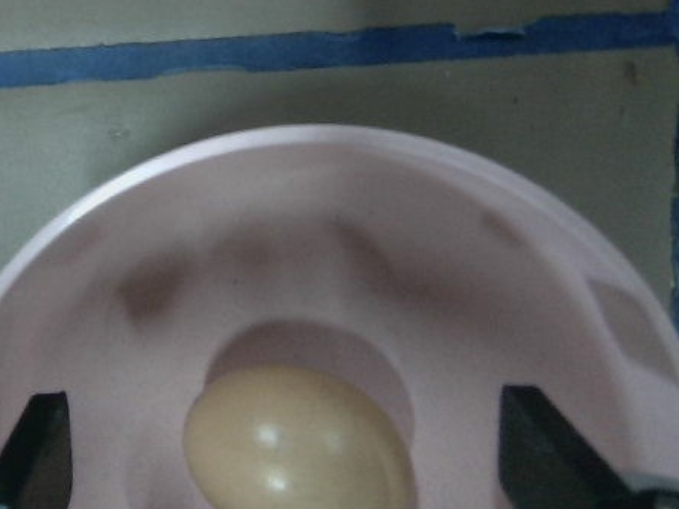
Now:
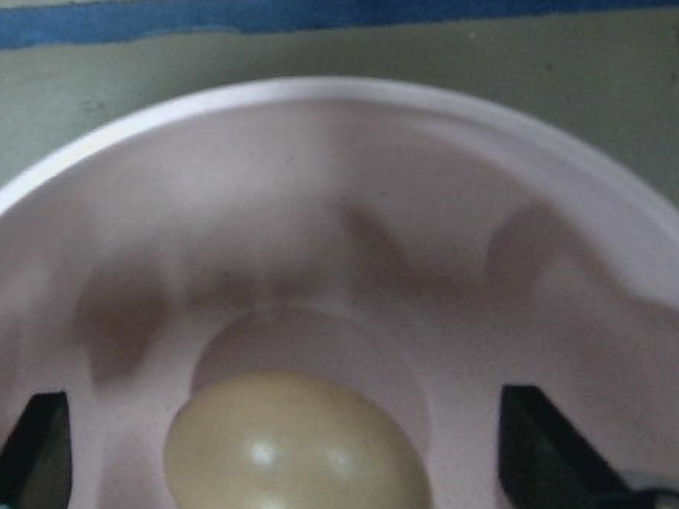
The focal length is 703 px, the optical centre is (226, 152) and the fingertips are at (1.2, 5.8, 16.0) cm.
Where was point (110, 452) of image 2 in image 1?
[134, 440]
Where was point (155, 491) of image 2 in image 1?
[174, 477]
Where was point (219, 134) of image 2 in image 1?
[232, 168]
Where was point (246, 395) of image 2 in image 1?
[251, 387]
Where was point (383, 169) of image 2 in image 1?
[371, 193]
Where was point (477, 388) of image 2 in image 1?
[454, 381]
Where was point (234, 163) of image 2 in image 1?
[244, 189]
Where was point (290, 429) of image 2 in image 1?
[291, 414]
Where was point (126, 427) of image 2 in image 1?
[149, 418]
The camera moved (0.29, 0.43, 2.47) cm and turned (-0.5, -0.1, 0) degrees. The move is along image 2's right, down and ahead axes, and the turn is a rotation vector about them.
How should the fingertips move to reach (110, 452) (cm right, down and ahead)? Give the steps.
Same point in image 1: (134, 440)
Lens distortion: small
Without the rotation = (134, 440) rotated by (0.5, 0.1, 0) degrees = (136, 433)
Parallax in x = 136 - 110 = 26 px
Pixels from centre = 136 - 226 = -90 px
Depth = (focal length · move right - pixels from centre · move ahead) / parallax = (703 · 0.29 - (-90) · 2.47) / 26 = (203.87 - (-222.3)) / 26 = 426.17 / 26 = 16.4 cm
Right of the camera = (x - centre x) · depth / focal length = (110 - 226) · 16.4 / 703 = -2.7 cm
Down from the camera = (y - centre y) · depth / focal length = (452 - 152) · 16.4 / 703 = 7.0 cm
From the fingertips = (right, down, depth) - fingertips = (-2.7, 7.0, 16.4) - (1.2, 5.8, 16.0) = (-3.9, 1.2, 0.4) cm
Between the fingers? maybe
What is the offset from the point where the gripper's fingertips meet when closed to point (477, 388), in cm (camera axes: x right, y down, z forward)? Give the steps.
Same point in image 1: (454, 381)
Lens distortion: small
Without the rotation = (454, 381) rotated by (0.5, 0.1, 0) degrees = (455, 374)
Parallax in x = 455 - 477 = -22 px
Pixels from centre = 455 - 226 = 229 px
Depth = (focal length · move right - pixels from centre · move ahead) / parallax = (703 · 0.29 - 229 · 2.47) / (-22) = (203.87 - 565.63) / (-22) = -361.76 / (-22) = 16.4 cm
Right of the camera = (x - centre x) · depth / focal length = (477 - 226) · 16.4 / 703 = 5.9 cm
Down from the camera = (y - centre y) · depth / focal length = (388 - 152) · 16.4 / 703 = 5.5 cm
From the fingertips = (right, down, depth) - fingertips = (5.9, 5.5, 16.4) - (1.2, 5.8, 16.0) = (4.7, -0.3, 0.4) cm
Between the fingers? maybe
